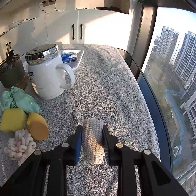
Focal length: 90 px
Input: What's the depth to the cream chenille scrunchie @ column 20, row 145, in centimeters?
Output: 9.6
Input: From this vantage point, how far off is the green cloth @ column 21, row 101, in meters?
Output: 0.154
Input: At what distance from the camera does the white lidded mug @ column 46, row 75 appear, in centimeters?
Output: 16.3
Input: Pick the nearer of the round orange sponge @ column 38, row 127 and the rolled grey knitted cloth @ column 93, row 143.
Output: rolled grey knitted cloth
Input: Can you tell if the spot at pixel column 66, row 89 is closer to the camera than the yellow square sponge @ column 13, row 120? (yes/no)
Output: No
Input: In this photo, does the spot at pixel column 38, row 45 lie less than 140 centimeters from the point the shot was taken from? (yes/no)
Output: Yes
